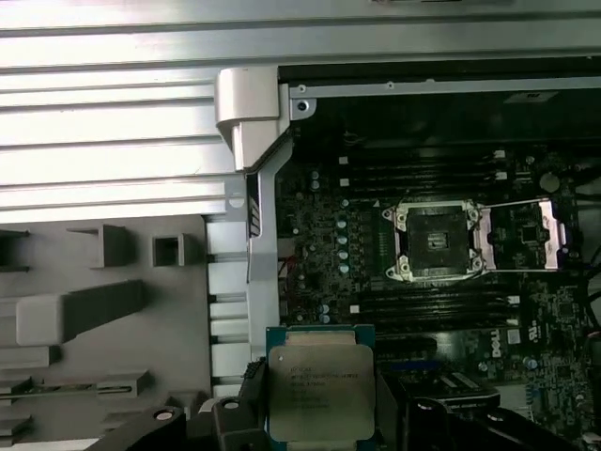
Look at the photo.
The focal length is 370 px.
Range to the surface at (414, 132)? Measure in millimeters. The surface at (414, 132) sits about 313 mm away.
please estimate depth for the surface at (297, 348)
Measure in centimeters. It's about 15.2 cm away.
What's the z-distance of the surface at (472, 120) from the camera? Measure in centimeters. 29.3 cm from the camera.
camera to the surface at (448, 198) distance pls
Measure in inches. 14.1 in from the camera.
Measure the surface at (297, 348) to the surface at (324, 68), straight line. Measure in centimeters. About 14.9 cm apart.
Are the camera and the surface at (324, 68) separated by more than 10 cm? Yes.
